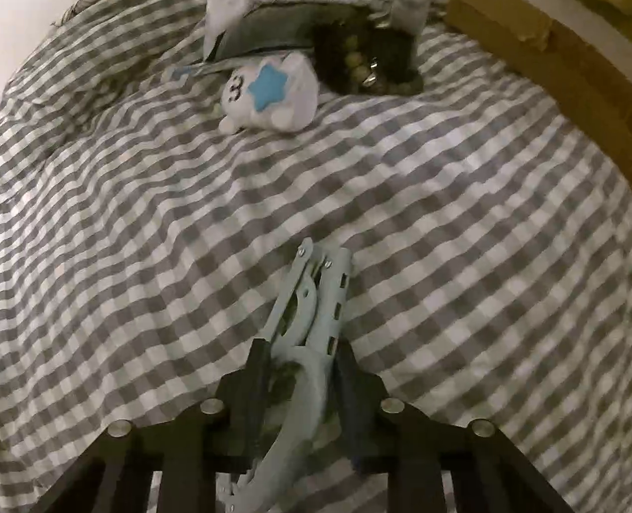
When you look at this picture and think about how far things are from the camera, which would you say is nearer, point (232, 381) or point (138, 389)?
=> Point (232, 381)
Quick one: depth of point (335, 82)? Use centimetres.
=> 16.5 cm
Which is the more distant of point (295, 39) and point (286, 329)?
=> Point (295, 39)
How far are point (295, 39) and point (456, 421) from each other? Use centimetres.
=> 20.4 cm
